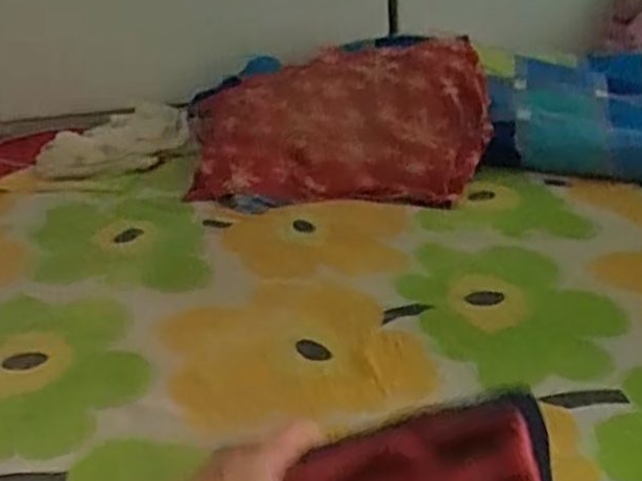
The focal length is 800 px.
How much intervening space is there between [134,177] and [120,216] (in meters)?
0.253

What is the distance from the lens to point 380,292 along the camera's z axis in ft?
3.769

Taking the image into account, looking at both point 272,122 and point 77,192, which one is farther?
point 77,192

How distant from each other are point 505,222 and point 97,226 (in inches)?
27.02

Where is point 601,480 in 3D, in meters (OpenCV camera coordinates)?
(0.283, 0.242, 0.811)

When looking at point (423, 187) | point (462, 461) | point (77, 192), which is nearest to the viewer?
point (462, 461)

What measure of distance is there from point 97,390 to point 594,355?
0.644 meters

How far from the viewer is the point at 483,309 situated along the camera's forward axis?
3.625 feet

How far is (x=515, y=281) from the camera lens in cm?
114.4

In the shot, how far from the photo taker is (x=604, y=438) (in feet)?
2.854

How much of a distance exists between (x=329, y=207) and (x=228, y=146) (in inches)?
9.92

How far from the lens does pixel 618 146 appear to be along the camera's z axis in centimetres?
141.2

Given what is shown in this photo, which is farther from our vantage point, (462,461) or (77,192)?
(77,192)

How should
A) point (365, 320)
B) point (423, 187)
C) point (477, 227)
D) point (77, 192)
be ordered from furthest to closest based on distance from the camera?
point (77, 192) → point (423, 187) → point (477, 227) → point (365, 320)

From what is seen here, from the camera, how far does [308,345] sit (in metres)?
1.044

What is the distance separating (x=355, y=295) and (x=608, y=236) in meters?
0.420

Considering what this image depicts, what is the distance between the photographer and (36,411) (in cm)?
107.3

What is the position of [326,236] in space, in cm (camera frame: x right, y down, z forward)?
(0.9, -0.7, 137.3)

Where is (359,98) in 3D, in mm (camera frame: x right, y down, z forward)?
(71, -262, 1483)

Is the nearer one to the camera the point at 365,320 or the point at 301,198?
the point at 365,320

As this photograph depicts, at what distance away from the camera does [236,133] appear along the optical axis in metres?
1.502

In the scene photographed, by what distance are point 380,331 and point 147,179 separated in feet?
2.354

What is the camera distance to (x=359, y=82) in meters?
1.501
